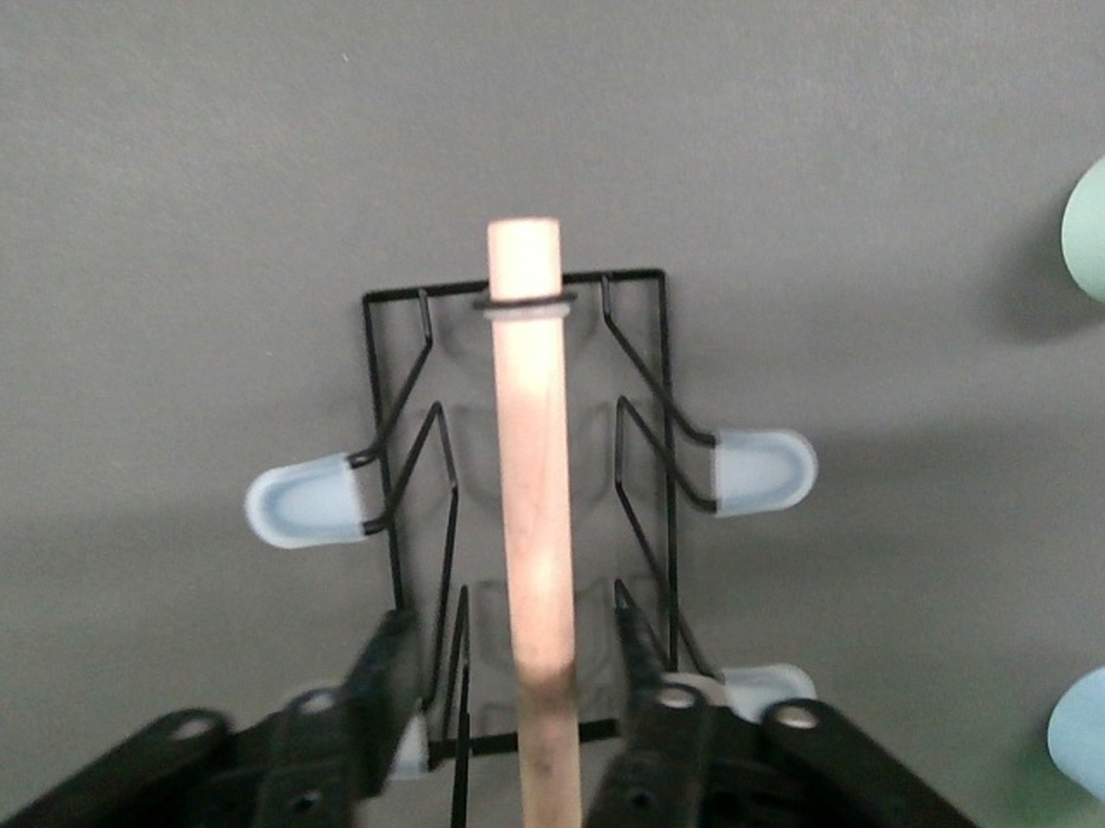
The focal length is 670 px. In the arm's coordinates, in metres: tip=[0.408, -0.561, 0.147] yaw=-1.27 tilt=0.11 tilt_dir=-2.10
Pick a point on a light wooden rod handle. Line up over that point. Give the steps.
Light wooden rod handle: pixel (532, 501)
Going straight down, the gripper lands at: (515, 674)
Error right in the image ~ 0.005 m
Error up in the image ~ 0.050 m
Image right, in the arm's axes = (cos(yaw), sin(yaw)) = (cos(-1.27), sin(-1.27)) = (0.296, -0.955)
Image up, in the arm's axes = (-sin(yaw), cos(yaw)) = (0.955, 0.296)
Move = error right * image right + error up * image up = 0.005 * (0.296, -0.955) + 0.050 * (0.955, 0.296) = (0.049, 0.010) m
Target = tip + move = (0.408, -0.561) + (0.049, 0.010) = (0.457, -0.551) m
Distance to move = sqrt(0.049**2 + 0.010**2) = 0.050 m
Lined up before the move (within 0.02 m)? 0.050 >= 0.02, so no
